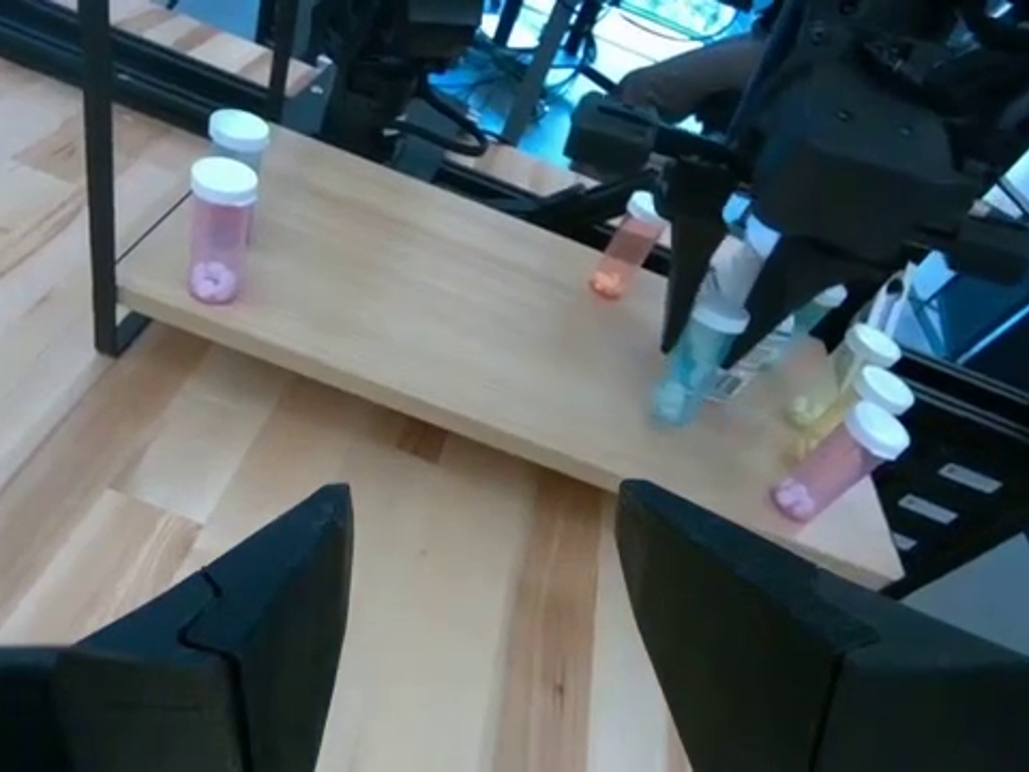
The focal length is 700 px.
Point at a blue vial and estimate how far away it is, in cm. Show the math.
Position in the image: (717, 324)
Edge pixels: (671, 351), (717, 374)
Size in the image = √((717 - 671)² + (374 - 351)²) = 51 px
Actual size ≈ 2.4 cm
Depth = focal length × actual size / size in the image = 700 × 2.4 / 51 = 32.9 cm
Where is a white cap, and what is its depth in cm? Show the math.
Position in the image: (221, 174)
Edge pixels: (191, 181), (258, 181)
Size in the image = 258 - 191 = 67 px
Actual size ≈ 2.6 cm
Depth = focal length × actual size / size in the image = 700 × 2.6 / 67 = 27.2 cm
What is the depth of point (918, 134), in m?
0.22
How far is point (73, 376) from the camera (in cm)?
32.3
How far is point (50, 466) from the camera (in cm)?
28.8
